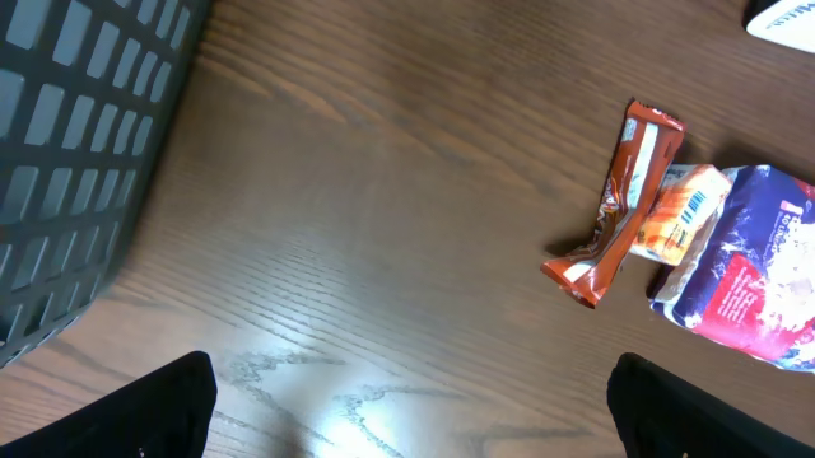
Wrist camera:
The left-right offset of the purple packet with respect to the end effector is twenty-four centimetres right.
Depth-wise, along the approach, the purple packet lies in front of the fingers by eighteen centimetres.
